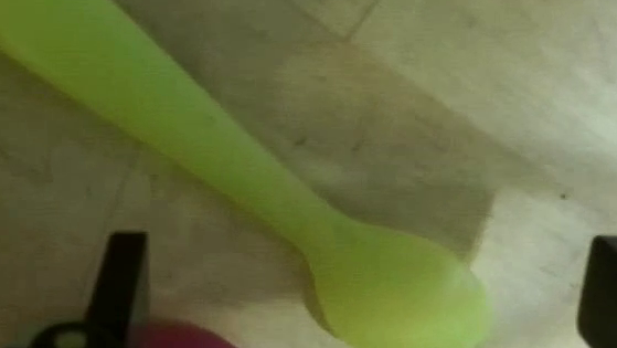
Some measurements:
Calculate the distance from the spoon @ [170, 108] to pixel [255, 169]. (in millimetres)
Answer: 24 millimetres
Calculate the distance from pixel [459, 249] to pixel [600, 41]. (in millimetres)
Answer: 54 millimetres
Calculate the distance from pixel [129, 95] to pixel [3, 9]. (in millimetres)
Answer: 28 millimetres
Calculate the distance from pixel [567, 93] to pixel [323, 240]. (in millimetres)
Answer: 59 millimetres
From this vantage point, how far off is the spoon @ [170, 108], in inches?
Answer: 6.2 inches
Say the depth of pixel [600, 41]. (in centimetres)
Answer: 17.1 centimetres
